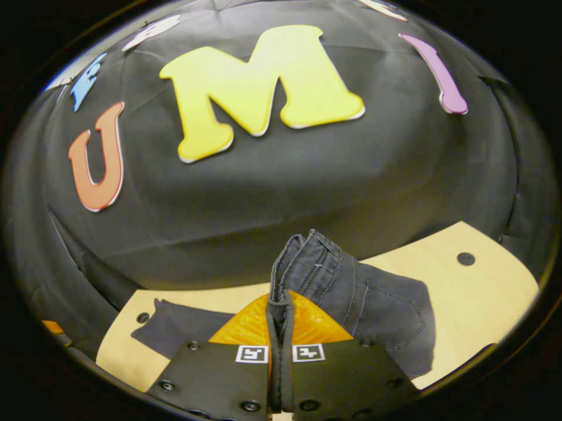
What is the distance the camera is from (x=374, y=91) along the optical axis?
10.83 inches

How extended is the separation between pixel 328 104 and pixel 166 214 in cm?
42.0

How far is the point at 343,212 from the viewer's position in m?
0.38

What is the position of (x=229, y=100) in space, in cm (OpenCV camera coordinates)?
(-9.5, -23.4, 28.4)

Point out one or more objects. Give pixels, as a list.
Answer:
- back pocket (389, 313)
- table (488, 286)
- waistband (312, 254)

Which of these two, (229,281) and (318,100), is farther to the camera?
(229,281)

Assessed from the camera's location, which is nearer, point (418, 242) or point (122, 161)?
point (122, 161)

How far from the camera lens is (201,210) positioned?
359mm

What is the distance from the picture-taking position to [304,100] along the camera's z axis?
288 millimetres

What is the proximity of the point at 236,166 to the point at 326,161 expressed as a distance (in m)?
0.17

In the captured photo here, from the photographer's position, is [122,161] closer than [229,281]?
Yes

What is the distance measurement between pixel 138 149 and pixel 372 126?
0.50 meters

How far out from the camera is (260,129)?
1.012ft

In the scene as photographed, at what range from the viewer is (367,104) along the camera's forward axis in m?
0.29

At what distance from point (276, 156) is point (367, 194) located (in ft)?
0.67

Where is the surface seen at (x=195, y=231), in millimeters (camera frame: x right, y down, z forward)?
(-185, 52, 375)

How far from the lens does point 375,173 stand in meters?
0.34

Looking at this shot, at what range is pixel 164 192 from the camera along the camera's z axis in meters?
0.34
